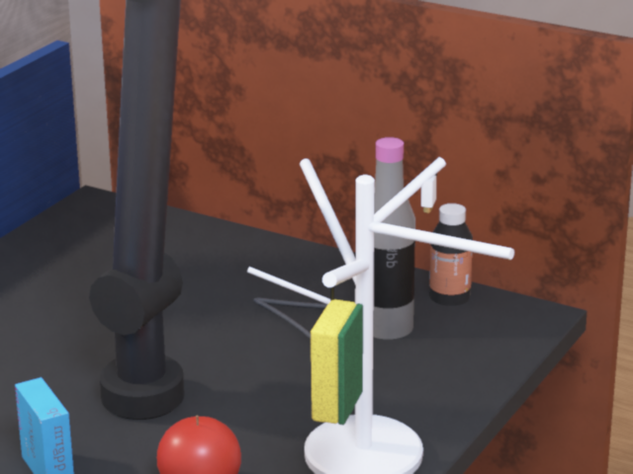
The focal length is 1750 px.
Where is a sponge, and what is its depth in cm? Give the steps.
Location: (336, 361)
Endpoints: (336, 300), (336, 423)
Size in the image = 423 − 300 = 123 px
Real size ≈ 11.0 cm
Depth = focal length × real size / size in the image = 1750 × 11.0 / 123 = 156.5 cm
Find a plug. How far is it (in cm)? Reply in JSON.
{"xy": [428, 194], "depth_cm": 169.0}
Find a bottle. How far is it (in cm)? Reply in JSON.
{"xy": [451, 261], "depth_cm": 203.8}
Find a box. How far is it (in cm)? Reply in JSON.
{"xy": [44, 429], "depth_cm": 169.5}
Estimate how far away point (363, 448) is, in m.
1.770
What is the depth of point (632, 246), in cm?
424.2
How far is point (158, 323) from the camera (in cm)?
182.8
